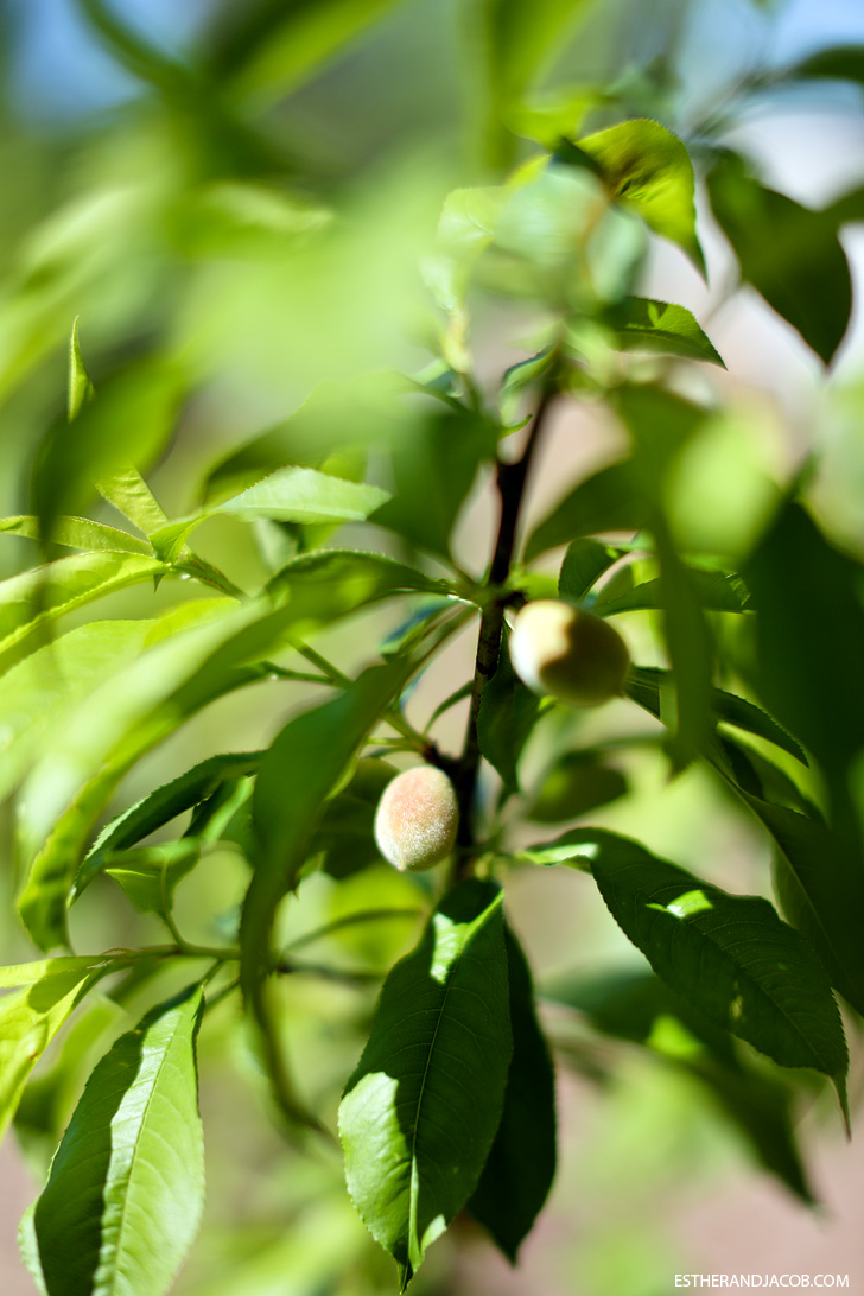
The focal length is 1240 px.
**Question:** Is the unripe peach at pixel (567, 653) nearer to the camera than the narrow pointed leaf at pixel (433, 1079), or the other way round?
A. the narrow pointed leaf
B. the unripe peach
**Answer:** B.

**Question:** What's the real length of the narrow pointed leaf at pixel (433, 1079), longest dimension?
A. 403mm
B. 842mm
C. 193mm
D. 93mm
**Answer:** D.

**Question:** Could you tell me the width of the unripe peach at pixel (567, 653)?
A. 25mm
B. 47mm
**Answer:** A.

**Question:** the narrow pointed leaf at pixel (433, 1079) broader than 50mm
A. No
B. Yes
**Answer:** A.

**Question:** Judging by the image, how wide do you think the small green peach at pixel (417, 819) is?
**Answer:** 20mm

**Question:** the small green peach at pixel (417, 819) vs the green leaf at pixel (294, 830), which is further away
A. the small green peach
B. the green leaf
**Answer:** A.

